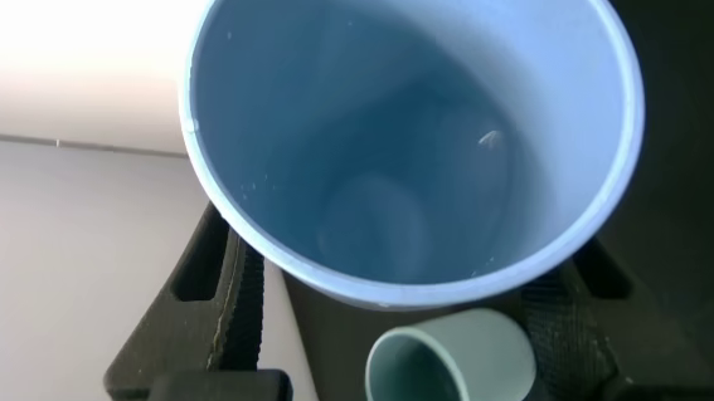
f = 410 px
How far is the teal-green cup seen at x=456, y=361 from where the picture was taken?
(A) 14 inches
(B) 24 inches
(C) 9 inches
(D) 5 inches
C
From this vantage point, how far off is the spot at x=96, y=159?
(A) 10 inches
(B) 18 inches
B
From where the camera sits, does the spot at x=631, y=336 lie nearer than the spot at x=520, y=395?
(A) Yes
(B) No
A
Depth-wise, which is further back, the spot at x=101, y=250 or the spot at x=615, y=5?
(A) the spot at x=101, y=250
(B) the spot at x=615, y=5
A
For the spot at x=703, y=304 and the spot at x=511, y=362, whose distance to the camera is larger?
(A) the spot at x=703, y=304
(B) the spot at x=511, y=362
B
